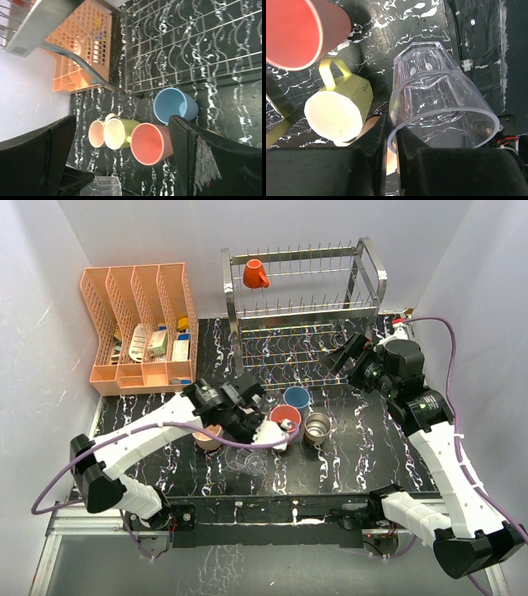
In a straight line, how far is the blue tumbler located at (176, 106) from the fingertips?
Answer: 11.0 inches.
